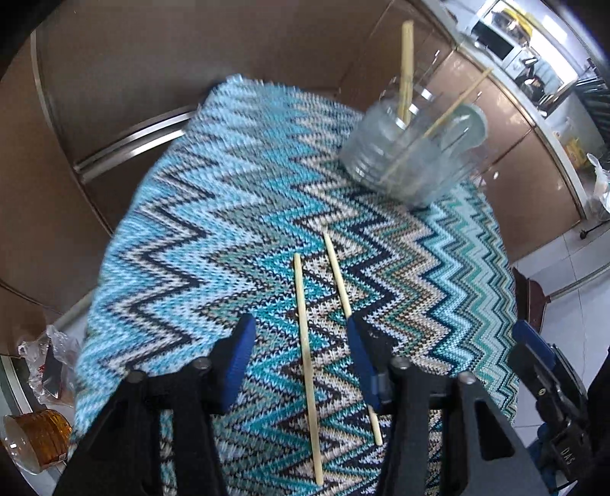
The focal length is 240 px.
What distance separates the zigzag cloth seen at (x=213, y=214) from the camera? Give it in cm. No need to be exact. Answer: Approx. 18 centimetres.
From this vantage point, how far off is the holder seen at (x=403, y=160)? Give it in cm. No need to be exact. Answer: Approx. 20 centimetres.
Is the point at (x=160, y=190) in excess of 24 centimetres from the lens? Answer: Nope.
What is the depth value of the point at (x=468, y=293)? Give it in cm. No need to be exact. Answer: Approx. 25 centimetres.
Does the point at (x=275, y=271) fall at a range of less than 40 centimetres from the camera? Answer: Yep.
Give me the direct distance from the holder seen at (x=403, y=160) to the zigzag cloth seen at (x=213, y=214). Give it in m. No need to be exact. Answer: Approx. 0.19 metres.
